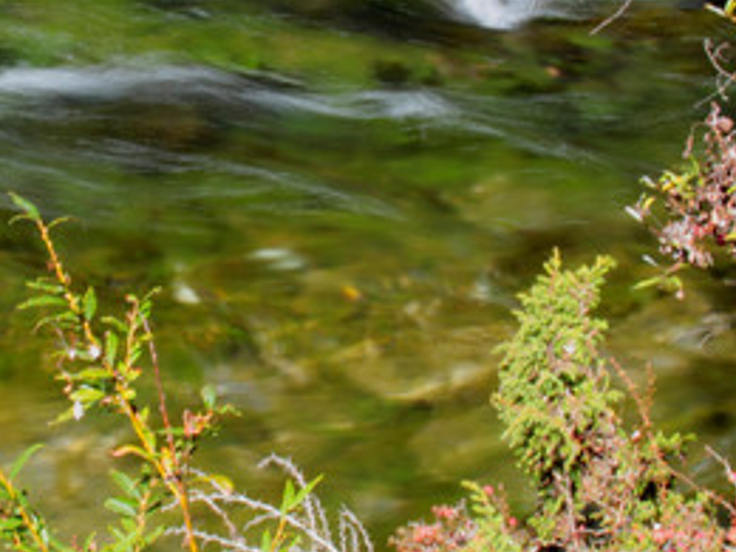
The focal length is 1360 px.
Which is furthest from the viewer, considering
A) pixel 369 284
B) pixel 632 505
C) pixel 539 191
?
pixel 539 191

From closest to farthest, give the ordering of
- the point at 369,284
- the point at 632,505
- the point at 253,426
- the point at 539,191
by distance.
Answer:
the point at 632,505 < the point at 253,426 < the point at 369,284 < the point at 539,191

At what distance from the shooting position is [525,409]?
146 inches

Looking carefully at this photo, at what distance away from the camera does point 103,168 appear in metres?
6.17

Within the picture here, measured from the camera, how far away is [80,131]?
6.50 meters

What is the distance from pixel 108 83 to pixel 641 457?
160 inches

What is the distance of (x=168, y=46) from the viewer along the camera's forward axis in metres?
7.53

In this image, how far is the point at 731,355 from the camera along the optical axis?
543 cm

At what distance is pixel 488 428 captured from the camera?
482cm

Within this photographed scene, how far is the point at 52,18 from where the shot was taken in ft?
24.8

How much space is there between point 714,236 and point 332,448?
154 cm

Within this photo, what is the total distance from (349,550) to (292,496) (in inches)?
66.8

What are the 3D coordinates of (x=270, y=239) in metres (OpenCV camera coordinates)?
(-0.42, -0.16, 5.76)

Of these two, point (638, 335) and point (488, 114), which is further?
point (488, 114)

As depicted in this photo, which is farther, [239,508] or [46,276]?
[46,276]

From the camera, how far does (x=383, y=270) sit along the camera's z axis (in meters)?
5.66

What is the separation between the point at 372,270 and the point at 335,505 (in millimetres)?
1507

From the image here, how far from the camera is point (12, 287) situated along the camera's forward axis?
5.07 metres

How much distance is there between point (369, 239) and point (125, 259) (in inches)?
42.8

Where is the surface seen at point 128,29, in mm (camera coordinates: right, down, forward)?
(-1365, -1407, 7638)

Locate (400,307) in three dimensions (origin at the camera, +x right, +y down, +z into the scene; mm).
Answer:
(123, 121, 5440)

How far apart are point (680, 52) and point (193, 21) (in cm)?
308

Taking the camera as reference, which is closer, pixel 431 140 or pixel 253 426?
pixel 253 426
